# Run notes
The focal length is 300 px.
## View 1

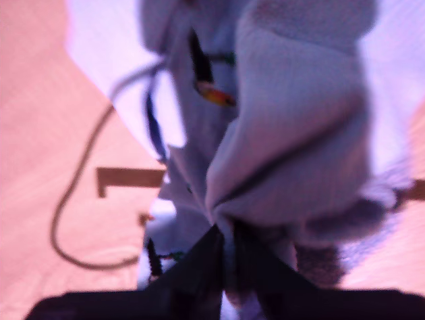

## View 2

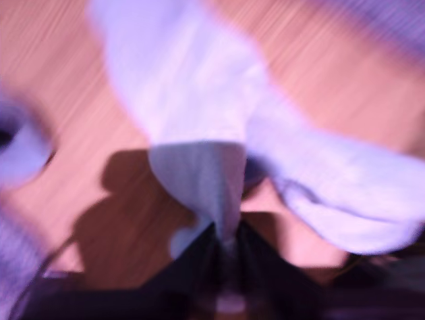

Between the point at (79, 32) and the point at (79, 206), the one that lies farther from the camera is the point at (79, 32).
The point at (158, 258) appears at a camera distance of 18.7 cm.
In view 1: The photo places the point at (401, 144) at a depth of 16.3 cm.
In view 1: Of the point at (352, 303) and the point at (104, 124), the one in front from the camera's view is the point at (352, 303).
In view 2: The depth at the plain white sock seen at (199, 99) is 20.6 cm.
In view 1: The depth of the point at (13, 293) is 21.9 cm.
